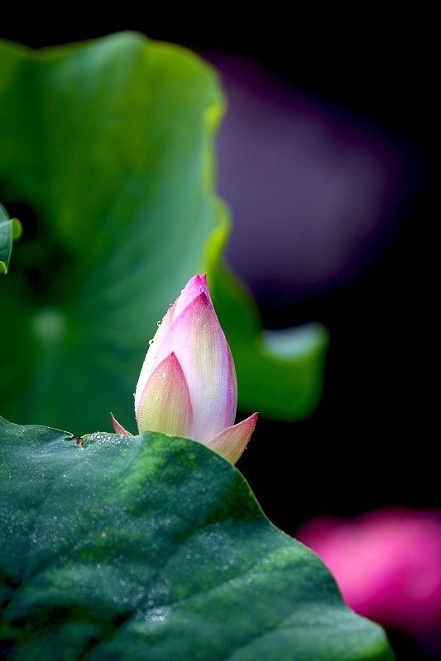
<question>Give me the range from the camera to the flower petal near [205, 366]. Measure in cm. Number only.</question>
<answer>58.2</answer>
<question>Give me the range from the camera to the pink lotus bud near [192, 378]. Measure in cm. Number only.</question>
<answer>58.6</answer>
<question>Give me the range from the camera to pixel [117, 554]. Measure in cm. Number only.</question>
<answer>50.7</answer>
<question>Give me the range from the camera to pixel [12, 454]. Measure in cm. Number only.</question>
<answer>53.6</answer>
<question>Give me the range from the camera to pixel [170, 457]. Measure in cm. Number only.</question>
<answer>52.8</answer>
